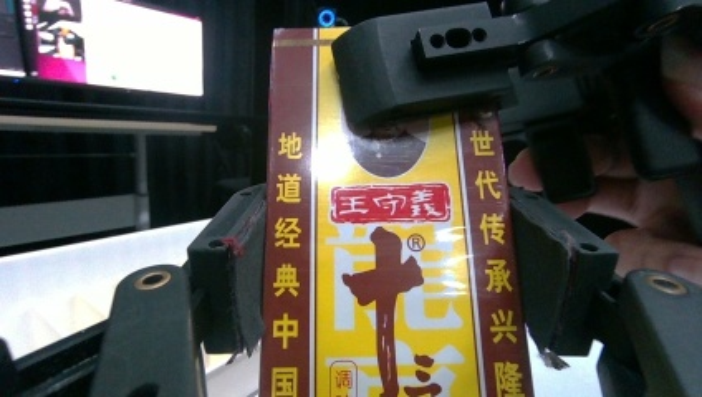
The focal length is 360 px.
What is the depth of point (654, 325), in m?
0.049
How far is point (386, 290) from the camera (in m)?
0.071
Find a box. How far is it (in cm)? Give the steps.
Position in the image: (393, 310)
Edges: (269, 213), (507, 213)
Size in pixels = 507 - 269 = 238 px
True size ≈ 5.0 cm
Distance from the camera = focal length · true size / size in pixels = 360 · 5.0 / 238 = 7.6 cm
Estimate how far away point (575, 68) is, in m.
0.083
